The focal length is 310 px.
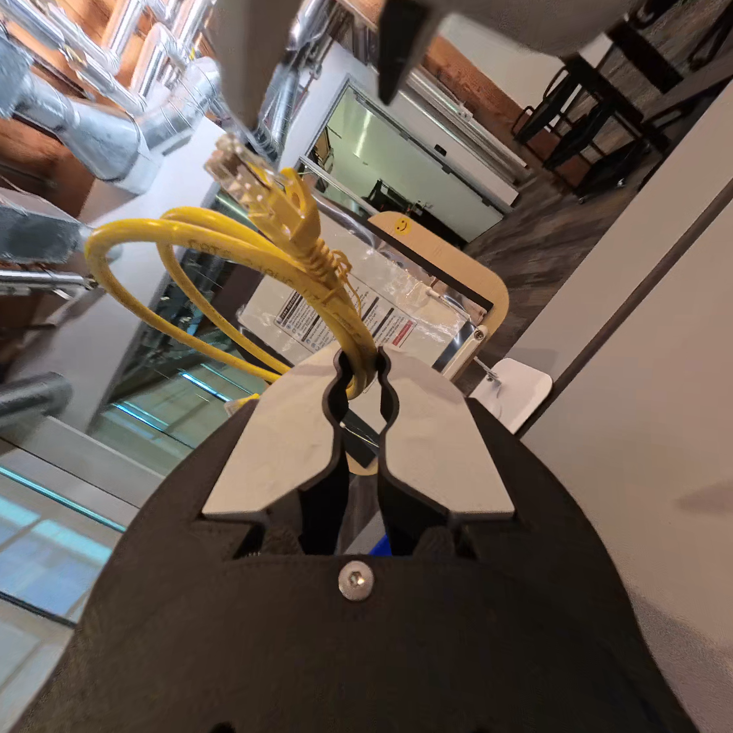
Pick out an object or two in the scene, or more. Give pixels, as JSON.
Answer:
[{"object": "yellow network cable", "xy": [222, 254]}]

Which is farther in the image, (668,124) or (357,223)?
(668,124)

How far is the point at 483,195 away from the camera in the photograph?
3787mm

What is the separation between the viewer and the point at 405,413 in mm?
89

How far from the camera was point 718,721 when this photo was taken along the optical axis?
6.68 inches

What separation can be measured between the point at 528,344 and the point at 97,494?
12.392 ft

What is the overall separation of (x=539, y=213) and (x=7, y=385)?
4.717 m

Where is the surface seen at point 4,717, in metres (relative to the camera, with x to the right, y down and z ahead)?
(-1.944, 1.885, 1.651)

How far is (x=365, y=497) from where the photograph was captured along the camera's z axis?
104.17 inches

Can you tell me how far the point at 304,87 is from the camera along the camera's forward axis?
3360 mm

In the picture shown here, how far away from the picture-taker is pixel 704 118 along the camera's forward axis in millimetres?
484

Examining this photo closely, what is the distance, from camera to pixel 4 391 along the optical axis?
2316 millimetres

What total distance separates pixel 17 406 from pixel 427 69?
4051 millimetres

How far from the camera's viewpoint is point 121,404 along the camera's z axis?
13.019ft

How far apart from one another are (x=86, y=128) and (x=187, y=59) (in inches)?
33.99

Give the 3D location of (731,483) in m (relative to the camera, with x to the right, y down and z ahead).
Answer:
(0.261, 0.084, 0.220)

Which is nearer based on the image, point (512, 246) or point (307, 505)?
point (307, 505)

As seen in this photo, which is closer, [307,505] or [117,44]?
[307,505]
